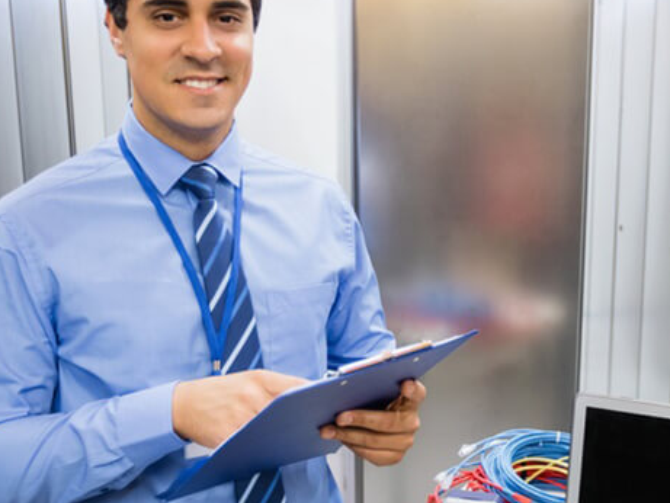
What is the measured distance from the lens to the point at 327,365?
1519 mm

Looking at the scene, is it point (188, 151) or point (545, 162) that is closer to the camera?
point (188, 151)

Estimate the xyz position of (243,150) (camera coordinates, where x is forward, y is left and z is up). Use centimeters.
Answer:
(146, 15, 17)

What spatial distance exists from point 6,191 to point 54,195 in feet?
6.10

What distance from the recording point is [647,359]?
3916 millimetres

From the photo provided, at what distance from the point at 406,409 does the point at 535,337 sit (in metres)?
1.45

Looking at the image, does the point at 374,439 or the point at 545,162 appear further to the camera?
the point at 545,162

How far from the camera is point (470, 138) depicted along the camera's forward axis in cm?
241

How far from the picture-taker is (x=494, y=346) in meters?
2.55

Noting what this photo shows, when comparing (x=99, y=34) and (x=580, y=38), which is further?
(x=99, y=34)

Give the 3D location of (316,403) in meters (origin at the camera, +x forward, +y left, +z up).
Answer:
(1.01, 0.02, -0.18)

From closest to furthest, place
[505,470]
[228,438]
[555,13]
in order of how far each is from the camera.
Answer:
[228,438]
[505,470]
[555,13]

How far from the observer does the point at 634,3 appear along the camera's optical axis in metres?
4.12

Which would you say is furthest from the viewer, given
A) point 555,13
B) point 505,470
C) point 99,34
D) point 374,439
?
point 99,34

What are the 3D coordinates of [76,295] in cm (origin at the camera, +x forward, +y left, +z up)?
(119, 35, -6)

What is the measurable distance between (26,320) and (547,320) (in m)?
1.74

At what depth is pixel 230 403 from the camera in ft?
3.47

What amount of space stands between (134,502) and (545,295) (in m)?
1.61

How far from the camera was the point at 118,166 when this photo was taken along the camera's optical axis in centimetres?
130

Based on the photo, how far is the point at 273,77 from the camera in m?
5.39

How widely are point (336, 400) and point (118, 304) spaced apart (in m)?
0.36

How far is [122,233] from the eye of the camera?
4.09 ft

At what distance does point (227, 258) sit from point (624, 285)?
3.42m
